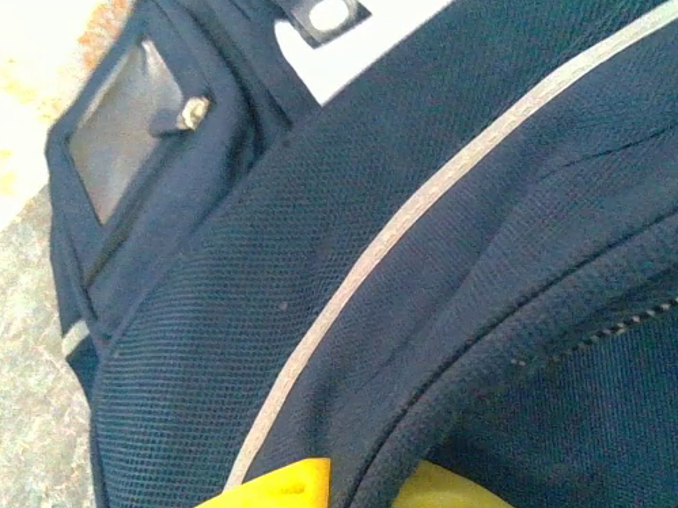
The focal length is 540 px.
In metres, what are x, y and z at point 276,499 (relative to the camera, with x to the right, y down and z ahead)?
(-0.009, 0.034, 0.072)

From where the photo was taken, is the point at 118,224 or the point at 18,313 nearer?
the point at 118,224

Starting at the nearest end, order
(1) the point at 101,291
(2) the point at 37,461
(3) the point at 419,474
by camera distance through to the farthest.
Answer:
(3) the point at 419,474, (1) the point at 101,291, (2) the point at 37,461

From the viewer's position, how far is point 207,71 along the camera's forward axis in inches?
8.72

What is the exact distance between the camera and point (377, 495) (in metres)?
0.066

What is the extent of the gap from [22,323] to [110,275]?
0.640 feet

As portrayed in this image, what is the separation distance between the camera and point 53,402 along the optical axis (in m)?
0.337

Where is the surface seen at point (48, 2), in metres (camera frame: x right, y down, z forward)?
(-0.181, -0.156, 0.339)

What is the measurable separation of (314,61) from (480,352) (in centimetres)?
15.0

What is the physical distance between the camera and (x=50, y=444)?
1.072 ft

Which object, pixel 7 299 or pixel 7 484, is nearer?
pixel 7 484

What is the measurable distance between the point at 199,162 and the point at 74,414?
21.2cm

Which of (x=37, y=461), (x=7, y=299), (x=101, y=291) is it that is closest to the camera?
(x=101, y=291)

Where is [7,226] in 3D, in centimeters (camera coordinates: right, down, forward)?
(-25.9, -2.2, 41.8)

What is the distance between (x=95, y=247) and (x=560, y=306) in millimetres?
226

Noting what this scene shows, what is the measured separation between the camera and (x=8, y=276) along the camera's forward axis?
1.302ft

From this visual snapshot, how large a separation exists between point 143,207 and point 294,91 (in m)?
0.083

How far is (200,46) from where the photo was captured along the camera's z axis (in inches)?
9.08

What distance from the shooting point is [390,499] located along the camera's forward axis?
6.8 cm

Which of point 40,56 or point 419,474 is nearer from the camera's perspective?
point 419,474

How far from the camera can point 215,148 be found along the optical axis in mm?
202

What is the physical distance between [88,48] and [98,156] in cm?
14.4

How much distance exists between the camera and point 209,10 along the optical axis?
236 millimetres
